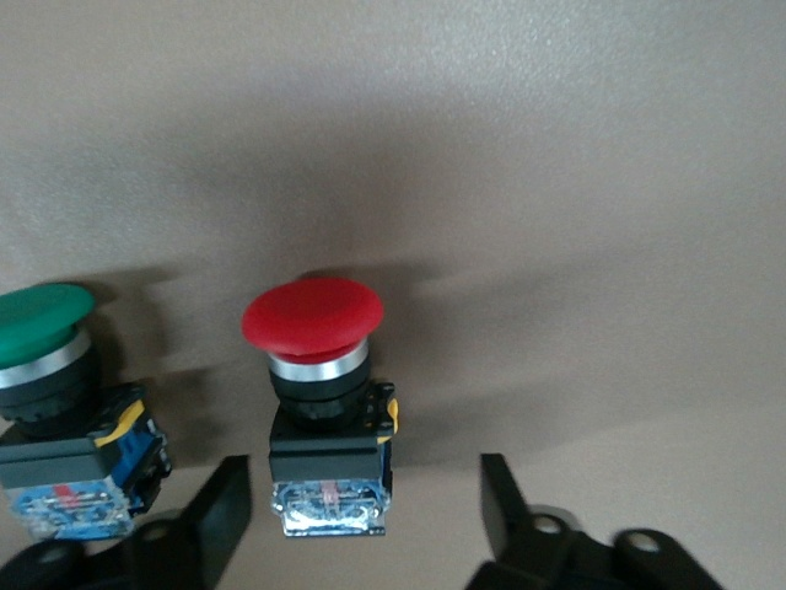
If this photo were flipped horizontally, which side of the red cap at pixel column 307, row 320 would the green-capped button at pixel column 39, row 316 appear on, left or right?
right
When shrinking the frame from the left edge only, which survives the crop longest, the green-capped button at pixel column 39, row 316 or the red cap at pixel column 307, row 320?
the red cap
